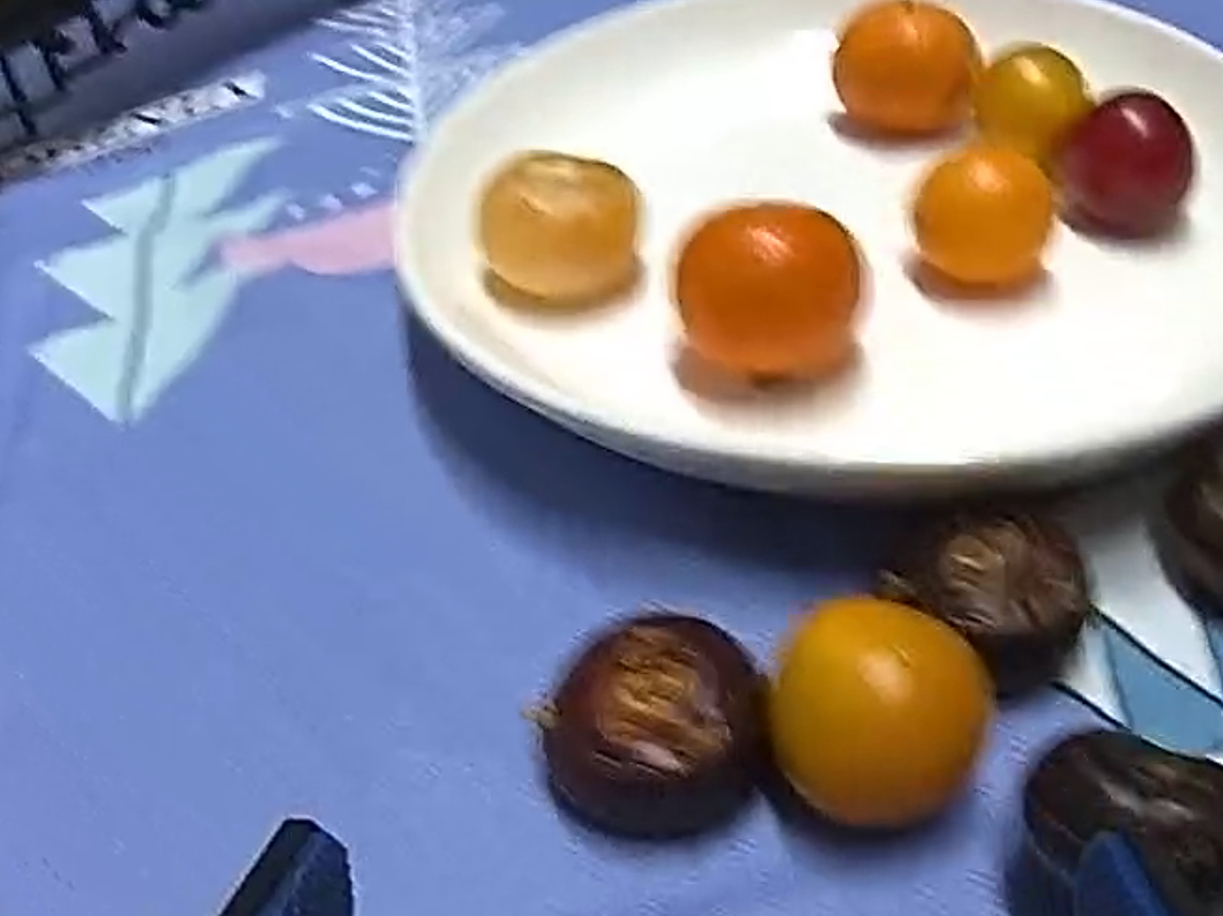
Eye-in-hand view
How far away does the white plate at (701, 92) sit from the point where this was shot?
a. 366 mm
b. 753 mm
a.
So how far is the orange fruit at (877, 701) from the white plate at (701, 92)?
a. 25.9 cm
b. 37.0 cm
a.
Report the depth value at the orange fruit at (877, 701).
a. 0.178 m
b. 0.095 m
a.
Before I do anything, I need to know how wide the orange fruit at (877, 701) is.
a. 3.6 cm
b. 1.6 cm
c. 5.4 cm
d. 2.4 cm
a.
